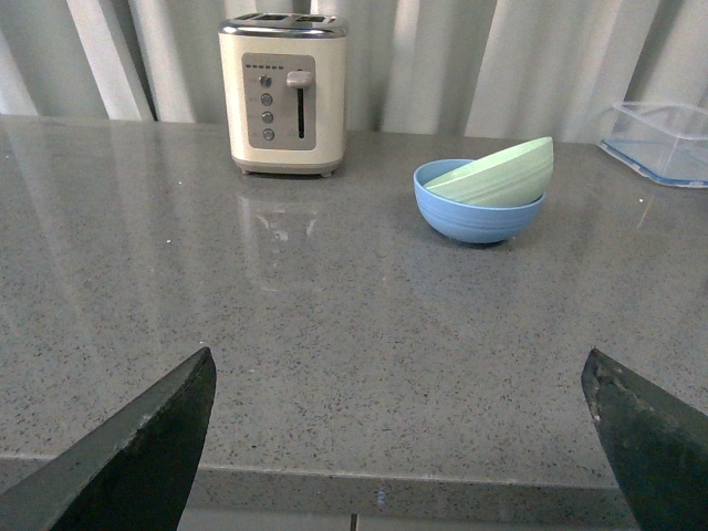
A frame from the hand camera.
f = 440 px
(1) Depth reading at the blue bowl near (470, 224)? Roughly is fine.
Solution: 42 centimeters.
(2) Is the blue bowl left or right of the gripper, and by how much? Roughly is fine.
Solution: 10 centimeters right.
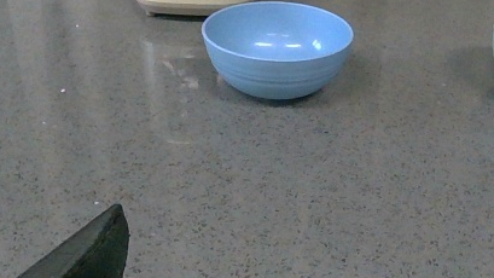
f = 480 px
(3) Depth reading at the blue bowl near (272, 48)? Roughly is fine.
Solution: 49 centimeters.
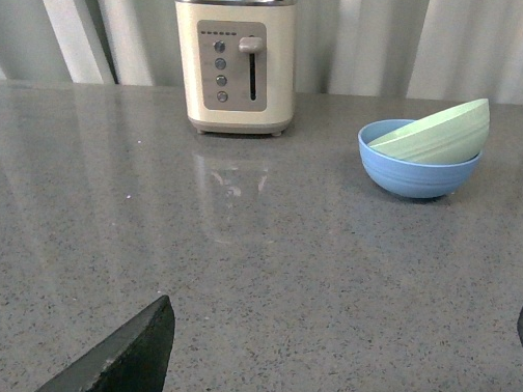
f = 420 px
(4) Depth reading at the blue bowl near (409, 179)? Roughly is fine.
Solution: 42 centimeters.
